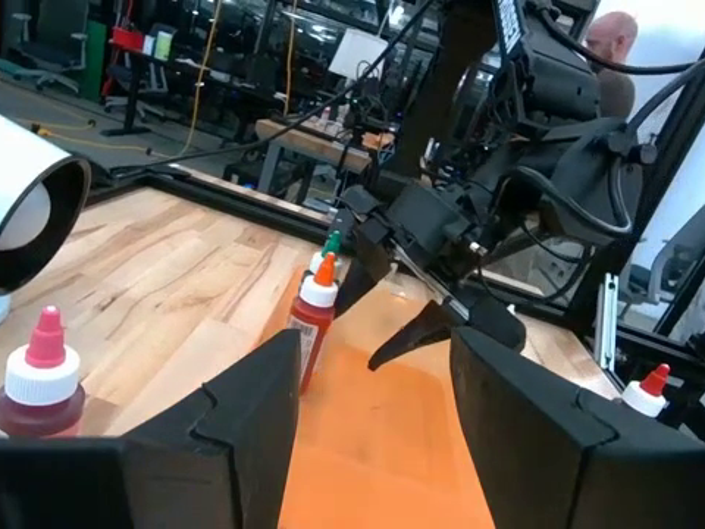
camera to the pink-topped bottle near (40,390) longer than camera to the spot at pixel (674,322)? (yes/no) No.
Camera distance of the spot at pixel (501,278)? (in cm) Roughly 84.0cm from the viewpoint.
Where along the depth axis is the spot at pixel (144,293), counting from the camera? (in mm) Close to 458mm.
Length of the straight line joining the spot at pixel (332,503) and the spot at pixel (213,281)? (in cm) Just about 29.8cm.
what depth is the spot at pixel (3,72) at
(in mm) It's roughly 3764mm from the lens.
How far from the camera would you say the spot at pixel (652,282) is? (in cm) Approximately 306.6cm.
